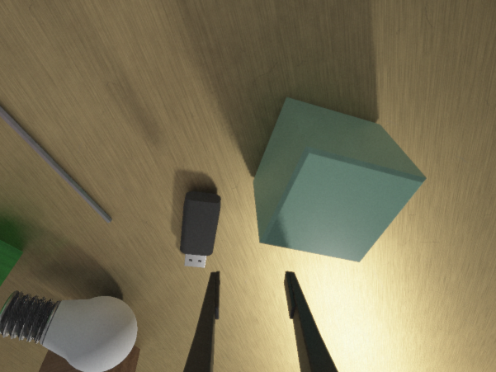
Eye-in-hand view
Operator: How far is it, along the gripper's heading, from the fingertips to the USB stick?
Robot: 2.4 cm
Operator: How far am I from the driver bit, measured at the fingertips?
Robot: 10.9 cm
Operator: how far forward along the approach axis is the surface at (20, 74) relative to the finger tips
Robot: 2.9 cm
Operator: What is the depth gap between the gripper fingertips and the surface at (393, 314), along the approach direction only?
Robot: 3.6 cm
Operator: how far are the fingertips from the bulb?
Robot: 11.0 cm
Operator: The cube near (330, 182): left or right of the hand?
Robot: right
Operator: How far does the arm still need to advance before the fingertips are even with the surface at (409, 371)?
Robot: 3.9 cm
